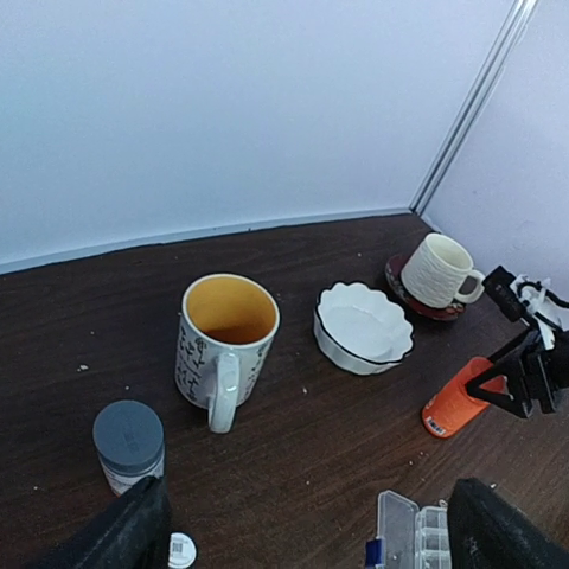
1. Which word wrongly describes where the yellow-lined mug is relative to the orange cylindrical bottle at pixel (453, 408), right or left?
Right
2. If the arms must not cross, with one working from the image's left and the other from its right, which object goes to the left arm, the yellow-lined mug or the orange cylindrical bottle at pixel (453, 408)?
The yellow-lined mug
